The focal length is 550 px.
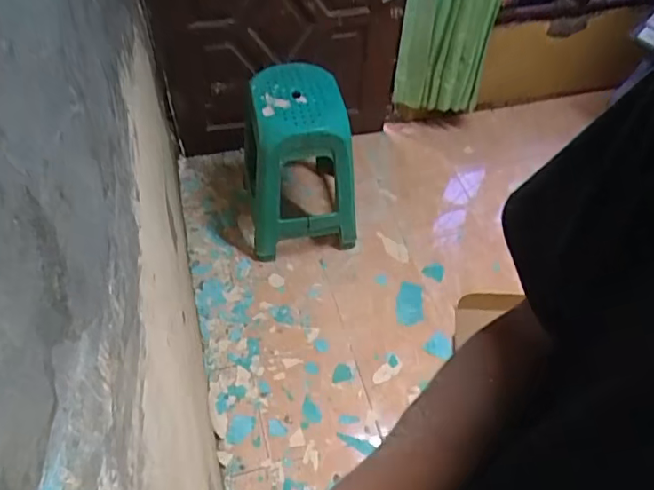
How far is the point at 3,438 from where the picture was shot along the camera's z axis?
26.0cm

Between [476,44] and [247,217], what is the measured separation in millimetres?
1083

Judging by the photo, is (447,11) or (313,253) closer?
(313,253)

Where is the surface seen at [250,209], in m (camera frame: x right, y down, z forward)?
(-0.248, -0.116, 1.760)

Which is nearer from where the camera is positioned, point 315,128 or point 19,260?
point 19,260

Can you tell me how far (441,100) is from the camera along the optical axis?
2.149 meters

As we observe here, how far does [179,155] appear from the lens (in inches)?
73.16

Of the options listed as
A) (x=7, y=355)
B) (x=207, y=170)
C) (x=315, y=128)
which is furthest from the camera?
(x=207, y=170)

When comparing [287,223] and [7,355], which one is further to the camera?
[287,223]

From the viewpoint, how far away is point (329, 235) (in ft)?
5.626

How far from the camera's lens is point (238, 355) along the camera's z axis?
5.035 feet

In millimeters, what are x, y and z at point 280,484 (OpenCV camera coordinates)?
(-114, 584, 1332)

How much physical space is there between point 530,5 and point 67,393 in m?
2.224

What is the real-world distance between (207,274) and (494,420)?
134.7cm

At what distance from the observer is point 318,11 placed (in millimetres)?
1643

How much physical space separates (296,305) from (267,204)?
32.3cm

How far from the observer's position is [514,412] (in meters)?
0.403

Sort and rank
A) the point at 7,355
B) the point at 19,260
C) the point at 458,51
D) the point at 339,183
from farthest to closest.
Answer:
1. the point at 458,51
2. the point at 339,183
3. the point at 19,260
4. the point at 7,355

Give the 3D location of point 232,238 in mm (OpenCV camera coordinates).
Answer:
(-300, -21, 1729)

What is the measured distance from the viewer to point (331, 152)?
146.5cm

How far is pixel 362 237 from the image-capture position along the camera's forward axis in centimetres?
180.1

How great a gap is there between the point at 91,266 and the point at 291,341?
110.4 centimetres

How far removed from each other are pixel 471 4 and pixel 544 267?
6.113 ft
